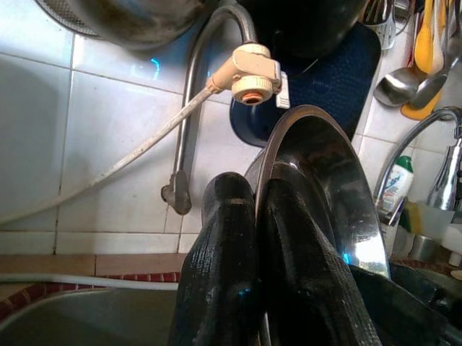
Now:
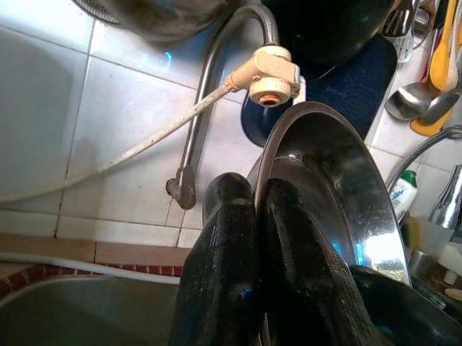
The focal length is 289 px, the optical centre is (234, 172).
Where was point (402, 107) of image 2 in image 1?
[391, 94]
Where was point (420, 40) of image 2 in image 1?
[402, 25]
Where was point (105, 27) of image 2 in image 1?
[84, 41]
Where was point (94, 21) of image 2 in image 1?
[74, 35]
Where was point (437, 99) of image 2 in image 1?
[425, 82]
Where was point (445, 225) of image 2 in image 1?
[443, 208]
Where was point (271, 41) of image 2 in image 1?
[248, 39]
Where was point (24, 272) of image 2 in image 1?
[25, 292]
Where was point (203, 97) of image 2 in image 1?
[188, 101]
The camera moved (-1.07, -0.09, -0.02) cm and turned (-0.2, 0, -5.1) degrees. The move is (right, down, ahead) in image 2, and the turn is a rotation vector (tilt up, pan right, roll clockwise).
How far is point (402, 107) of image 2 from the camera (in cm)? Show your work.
Match in image 1: (391, 94)
Lens distortion: small
Without the rotation = (391, 94) rotated by (0.2, 0, 5.1) degrees = (397, 107)
Disparity in x = 397 − 402 = -5 px, too small to triangulate
Depth by eye ≈ 60.5 cm
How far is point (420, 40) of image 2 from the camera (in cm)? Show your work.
Match in image 1: (402, 25)
Lens distortion: small
Without the rotation = (402, 25) rotated by (0.2, 0, 5.1) degrees = (415, 39)
Disparity in x = 415 − 420 = -5 px, too small to triangulate
Depth by eye ≈ 59.5 cm
